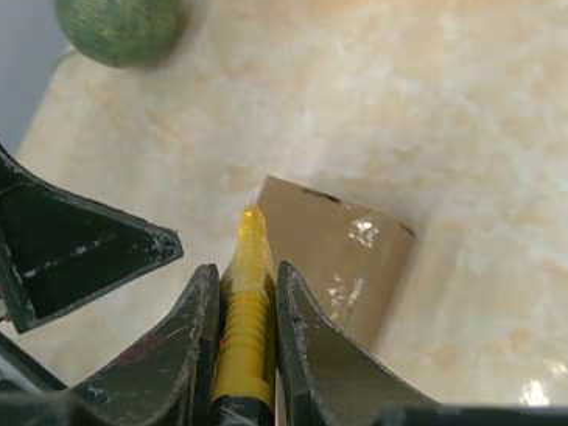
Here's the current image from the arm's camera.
Query: What's the camera depth reading for the point at (58,387)? Tell me briefly.
Result: Around 0.579 metres.
Query: How far is the point at (232,106) from where the picture was taken? Tell me briefly.
Result: 0.567 metres, roughly.
Query: Depth to the point at (417,321), please. Tell me briefly.
Result: 0.430 metres or so.
